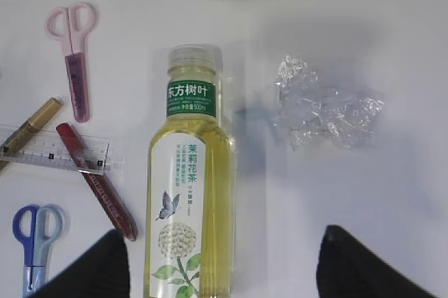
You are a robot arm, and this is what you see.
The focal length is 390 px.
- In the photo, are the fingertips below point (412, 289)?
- No.
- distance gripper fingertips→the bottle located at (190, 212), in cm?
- 16.3 cm.
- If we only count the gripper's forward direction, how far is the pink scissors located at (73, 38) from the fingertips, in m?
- 0.314 m.
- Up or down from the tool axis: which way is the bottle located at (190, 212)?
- Down.
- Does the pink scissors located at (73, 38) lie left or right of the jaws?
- Left.
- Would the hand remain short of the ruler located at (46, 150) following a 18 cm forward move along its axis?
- Yes.
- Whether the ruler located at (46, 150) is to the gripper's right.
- No.
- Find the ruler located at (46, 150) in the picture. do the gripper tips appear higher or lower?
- Lower.
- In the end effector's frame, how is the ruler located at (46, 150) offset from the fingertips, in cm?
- Left 16.3 cm, down 7.9 cm, forward 25.1 cm.
